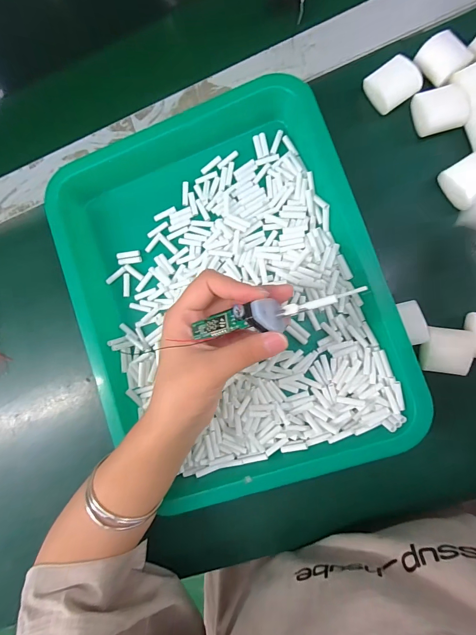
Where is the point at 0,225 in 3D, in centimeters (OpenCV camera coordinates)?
(-25.6, -9.9, 34.6)

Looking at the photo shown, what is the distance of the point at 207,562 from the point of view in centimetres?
29.6

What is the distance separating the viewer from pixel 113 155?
30.1cm

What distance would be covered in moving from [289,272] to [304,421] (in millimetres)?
131

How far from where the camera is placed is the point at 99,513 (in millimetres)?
232

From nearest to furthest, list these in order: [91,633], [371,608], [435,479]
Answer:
[371,608] → [91,633] → [435,479]

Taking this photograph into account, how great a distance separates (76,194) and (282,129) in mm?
204

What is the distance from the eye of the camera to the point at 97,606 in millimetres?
225

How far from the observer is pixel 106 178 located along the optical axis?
0.312 meters

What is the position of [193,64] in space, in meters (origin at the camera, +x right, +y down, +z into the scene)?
(-0.083, -0.482, 0.608)

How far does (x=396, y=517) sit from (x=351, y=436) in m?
0.094

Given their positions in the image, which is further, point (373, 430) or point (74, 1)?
point (74, 1)

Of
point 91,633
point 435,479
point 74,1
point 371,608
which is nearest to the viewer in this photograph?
point 371,608

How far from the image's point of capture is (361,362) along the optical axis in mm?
270

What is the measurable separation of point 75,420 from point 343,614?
277mm

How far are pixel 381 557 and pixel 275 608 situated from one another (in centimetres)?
8.2

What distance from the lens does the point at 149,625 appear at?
246mm

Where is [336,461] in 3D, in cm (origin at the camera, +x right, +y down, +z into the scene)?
(8.0, 11.7, 26.1)

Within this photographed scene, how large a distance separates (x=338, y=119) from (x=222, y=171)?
0.391 ft

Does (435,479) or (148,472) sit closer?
(148,472)

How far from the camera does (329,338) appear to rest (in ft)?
0.926

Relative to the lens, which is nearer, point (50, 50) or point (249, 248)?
point (249, 248)

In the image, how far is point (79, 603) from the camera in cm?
22.1
